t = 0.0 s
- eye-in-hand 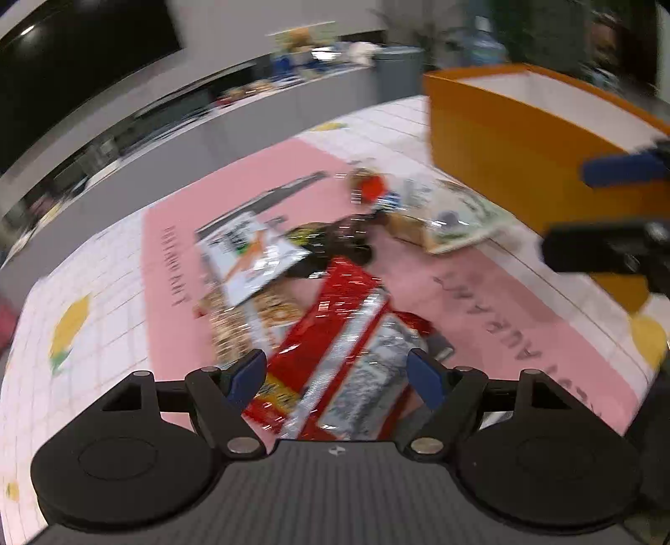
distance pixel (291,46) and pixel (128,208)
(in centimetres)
113.0 centimetres
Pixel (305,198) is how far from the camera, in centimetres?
33.3 centimetres
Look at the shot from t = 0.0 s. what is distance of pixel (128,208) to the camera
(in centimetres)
119.1 centimetres
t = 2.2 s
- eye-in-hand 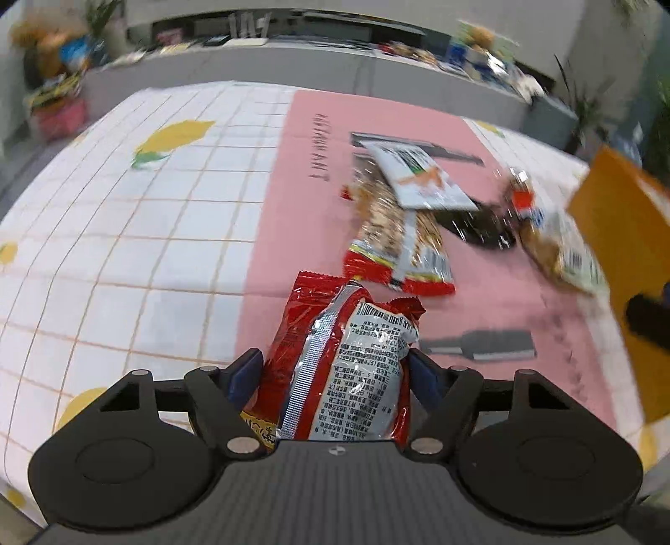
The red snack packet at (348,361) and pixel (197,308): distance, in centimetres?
11.5 centimetres
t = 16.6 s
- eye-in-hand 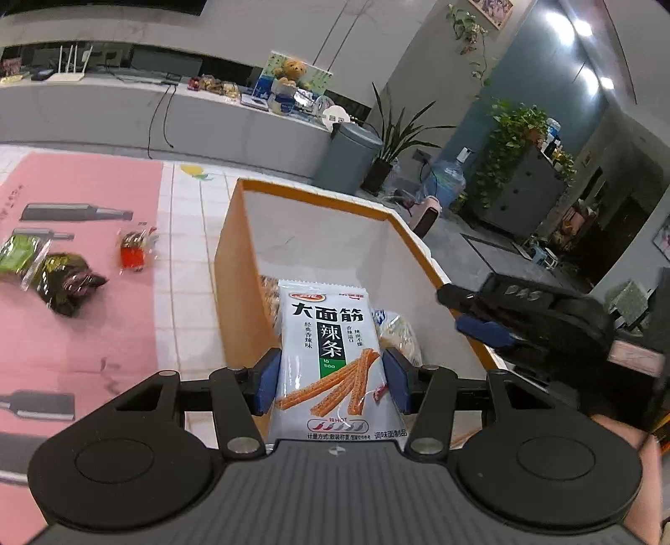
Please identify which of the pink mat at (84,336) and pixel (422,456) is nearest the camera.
pixel (422,456)
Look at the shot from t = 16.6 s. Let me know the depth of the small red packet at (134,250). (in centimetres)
27.1 centimetres
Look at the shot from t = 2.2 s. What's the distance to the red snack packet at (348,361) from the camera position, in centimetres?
12.3 centimetres
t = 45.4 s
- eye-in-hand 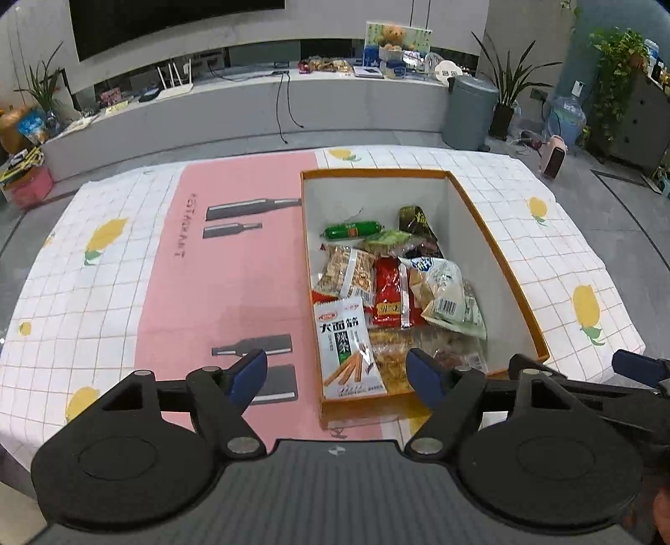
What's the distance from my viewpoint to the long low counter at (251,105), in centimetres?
131.3 centimetres
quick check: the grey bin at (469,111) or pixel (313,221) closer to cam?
pixel (313,221)
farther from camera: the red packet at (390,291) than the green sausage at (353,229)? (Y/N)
N
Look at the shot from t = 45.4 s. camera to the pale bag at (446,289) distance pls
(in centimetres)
30.0 centimetres
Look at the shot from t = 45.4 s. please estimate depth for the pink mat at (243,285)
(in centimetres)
39.4 centimetres
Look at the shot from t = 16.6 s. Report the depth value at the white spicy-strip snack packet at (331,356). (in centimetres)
13.4 centimetres
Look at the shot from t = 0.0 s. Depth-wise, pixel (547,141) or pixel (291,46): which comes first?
pixel (547,141)
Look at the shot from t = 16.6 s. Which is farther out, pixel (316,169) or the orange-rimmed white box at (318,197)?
pixel (316,169)
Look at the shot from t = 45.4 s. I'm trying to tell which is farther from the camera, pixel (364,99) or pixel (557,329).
pixel (364,99)
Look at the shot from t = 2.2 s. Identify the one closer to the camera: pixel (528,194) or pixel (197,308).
pixel (197,308)
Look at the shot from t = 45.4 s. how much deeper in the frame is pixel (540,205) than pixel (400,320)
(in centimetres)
21.1 centimetres
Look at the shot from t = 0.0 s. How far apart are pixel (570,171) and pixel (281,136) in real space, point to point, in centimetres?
140.0 centimetres
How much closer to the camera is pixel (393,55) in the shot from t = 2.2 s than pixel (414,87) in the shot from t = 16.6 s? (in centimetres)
49.8 centimetres
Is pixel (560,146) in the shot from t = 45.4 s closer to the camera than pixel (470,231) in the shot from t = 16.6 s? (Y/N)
Y
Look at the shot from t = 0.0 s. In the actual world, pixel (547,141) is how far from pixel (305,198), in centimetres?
24.6 centimetres
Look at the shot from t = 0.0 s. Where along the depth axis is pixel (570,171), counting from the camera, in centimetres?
17.6 centimetres
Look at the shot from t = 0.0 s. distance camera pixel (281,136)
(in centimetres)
136.6 centimetres
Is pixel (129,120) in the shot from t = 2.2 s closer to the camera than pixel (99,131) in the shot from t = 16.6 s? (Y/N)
Y
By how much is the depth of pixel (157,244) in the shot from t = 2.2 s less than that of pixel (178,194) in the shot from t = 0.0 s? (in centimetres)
21.9 centimetres
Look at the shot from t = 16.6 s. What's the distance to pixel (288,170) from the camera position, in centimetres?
156.6 centimetres
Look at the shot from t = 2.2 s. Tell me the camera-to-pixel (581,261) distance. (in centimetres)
21.0 centimetres
